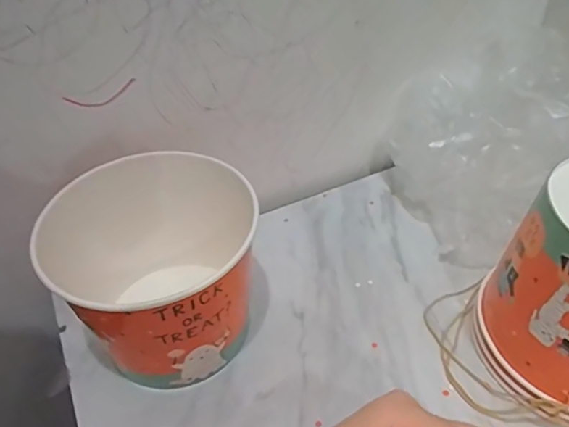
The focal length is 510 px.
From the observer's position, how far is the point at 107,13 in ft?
1.280

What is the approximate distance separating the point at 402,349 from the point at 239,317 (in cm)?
14.4

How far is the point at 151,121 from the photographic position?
1.505 feet

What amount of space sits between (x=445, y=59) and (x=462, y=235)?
20.0 cm

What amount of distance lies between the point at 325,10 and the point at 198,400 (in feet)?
1.178

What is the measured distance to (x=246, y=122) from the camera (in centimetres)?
49.8

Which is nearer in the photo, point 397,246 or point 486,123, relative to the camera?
point 486,123

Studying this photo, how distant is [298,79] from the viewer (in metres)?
0.501

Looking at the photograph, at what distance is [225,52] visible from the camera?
450mm

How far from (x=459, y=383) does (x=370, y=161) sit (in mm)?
280

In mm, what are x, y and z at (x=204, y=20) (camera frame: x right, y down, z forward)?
(-66, -160, 427)

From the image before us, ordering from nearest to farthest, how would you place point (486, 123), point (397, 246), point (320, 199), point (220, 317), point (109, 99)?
point (220, 317) < point (109, 99) < point (486, 123) < point (397, 246) < point (320, 199)

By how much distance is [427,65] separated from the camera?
1.827 ft

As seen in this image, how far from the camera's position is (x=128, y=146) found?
18.06 inches

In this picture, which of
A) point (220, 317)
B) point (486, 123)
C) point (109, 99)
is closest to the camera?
point (220, 317)

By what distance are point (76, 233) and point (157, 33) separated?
0.188 m

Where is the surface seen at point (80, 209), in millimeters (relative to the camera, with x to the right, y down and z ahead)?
(-179, -4, 449)

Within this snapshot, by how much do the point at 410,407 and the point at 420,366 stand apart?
0.725 feet

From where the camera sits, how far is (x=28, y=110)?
0.419m

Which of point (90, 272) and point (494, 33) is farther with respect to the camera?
point (494, 33)

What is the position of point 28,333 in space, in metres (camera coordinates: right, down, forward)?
(-0.273, 0.128, 0.547)

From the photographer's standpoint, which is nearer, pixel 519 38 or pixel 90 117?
pixel 90 117

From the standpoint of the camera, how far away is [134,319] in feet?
1.123
